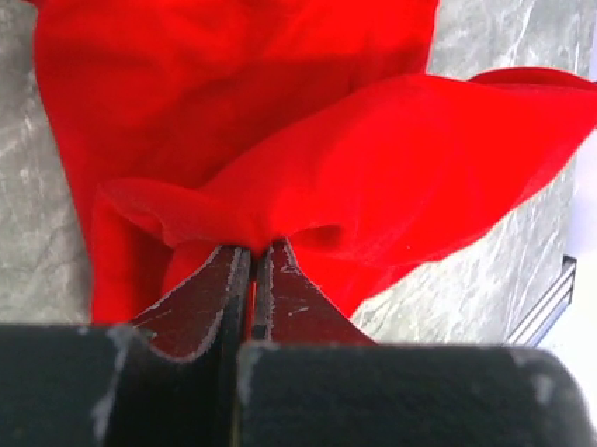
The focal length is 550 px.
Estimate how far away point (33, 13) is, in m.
0.186
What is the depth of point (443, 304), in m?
0.473
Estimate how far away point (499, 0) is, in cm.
40.1
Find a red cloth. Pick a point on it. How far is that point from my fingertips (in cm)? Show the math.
Where the fingertips would meet: at (261, 235), depth: about 14.9 cm
Red cloth: at (239, 96), depth: about 23.9 cm
Forward = object depth - fingertip depth = 23.9 - 14.9 = 9.0 cm
Right of the fingertips: about -1.3 cm
Down from the fingertips: about -4.9 cm
Total distance = sqrt(forward^2 + right^2 + down^2) = sqrt(9.0^2 + (-1.3)^2 + (-4.9)^2) = 10.3 cm
